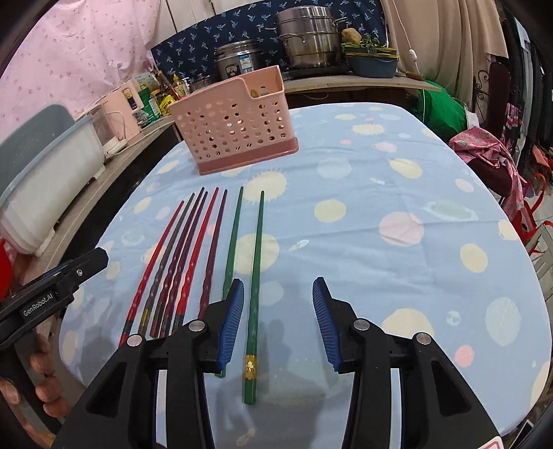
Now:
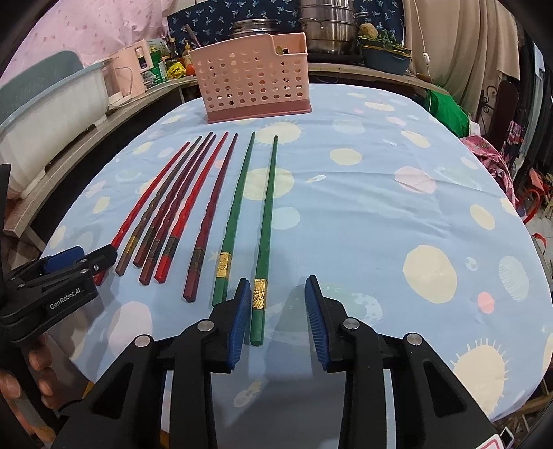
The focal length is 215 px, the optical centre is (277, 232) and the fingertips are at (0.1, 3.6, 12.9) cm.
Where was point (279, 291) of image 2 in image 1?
[266, 364]
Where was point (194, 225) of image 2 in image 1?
[194, 302]
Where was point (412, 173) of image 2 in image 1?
[398, 221]
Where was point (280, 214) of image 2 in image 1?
[266, 290]
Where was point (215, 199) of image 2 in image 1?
[210, 273]
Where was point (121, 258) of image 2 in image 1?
[139, 330]
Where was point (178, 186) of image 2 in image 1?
[177, 256]
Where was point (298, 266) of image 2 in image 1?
[283, 340]
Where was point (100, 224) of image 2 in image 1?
[114, 291]
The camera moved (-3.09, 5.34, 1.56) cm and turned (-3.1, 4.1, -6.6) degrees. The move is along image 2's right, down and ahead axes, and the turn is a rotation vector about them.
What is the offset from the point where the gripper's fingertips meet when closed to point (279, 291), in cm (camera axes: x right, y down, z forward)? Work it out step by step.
In image 1: (266, 364)
Lens distortion: too large to triangulate
Depth: about 13.0 cm
Right of the camera = (x - centre x) * depth / focal length = (279 - 277) * 13.0 / 215 = 0.1 cm
Down from the camera = (y - centre y) * depth / focal length = (291 - 232) * 13.0 / 215 = 3.6 cm
From the fingertips = (right, down, depth) - fingertips = (0.1, 3.6, 13.0) - (0.1, 3.6, 12.9) = (0.0, 0.0, 0.1) cm
If I closed now, would that point be between the fingertips? yes
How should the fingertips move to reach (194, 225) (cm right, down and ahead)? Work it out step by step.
In image 1: (194, 302)
Lens distortion: too large to triangulate
Depth: about 17.5 cm
Right of the camera: about -7.2 cm
Down from the camera: about -0.6 cm
From the fingertips = (right, down, depth) - fingertips = (-7.2, -0.6, 17.5) - (0.1, 3.6, 12.9) = (-7.3, -4.2, 4.6) cm
If I closed now, would that point be between the fingertips? no
